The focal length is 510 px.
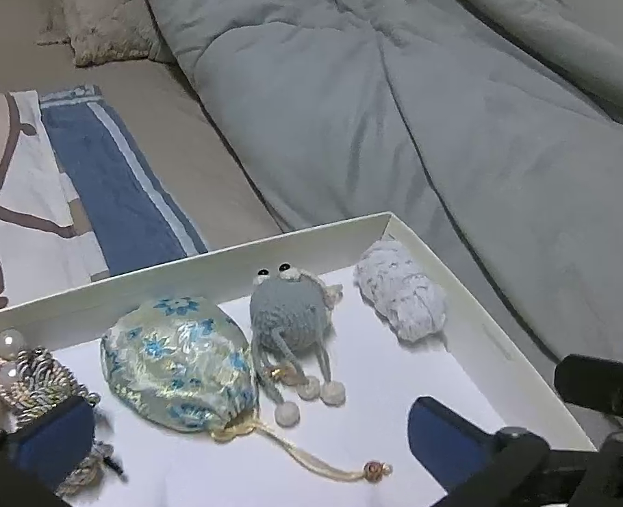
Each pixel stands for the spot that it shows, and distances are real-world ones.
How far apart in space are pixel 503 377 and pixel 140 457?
25.0 cm

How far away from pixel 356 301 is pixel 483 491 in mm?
321

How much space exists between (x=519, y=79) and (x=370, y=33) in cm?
17.4

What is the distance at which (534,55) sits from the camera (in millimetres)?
591

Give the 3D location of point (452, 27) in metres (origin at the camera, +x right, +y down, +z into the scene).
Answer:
(0.175, -0.270, 0.556)

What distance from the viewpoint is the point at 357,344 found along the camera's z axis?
0.36 m

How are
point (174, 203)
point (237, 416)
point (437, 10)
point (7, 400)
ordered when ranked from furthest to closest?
point (437, 10)
point (174, 203)
point (237, 416)
point (7, 400)

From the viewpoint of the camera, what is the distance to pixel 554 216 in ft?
1.15

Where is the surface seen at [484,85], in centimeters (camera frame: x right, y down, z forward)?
(16.3, -15.5, 43.8)

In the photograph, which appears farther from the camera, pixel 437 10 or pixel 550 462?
pixel 437 10

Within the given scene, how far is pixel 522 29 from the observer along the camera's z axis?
1.882 feet

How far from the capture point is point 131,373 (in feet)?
0.90

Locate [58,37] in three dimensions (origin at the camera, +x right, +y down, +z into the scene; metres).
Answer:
(-0.375, -0.338, 0.660)

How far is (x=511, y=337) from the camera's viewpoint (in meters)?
0.35

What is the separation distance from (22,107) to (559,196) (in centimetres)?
51.8

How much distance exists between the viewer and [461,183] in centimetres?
39.4

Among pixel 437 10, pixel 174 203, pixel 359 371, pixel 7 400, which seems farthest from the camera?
pixel 437 10

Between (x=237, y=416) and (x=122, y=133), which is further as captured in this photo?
(x=122, y=133)

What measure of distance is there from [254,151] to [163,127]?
5.35 inches

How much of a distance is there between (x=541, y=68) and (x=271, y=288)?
0.48m

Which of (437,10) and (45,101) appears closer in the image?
(45,101)

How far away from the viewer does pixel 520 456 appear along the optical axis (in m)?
0.09

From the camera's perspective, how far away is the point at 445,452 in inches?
4.73
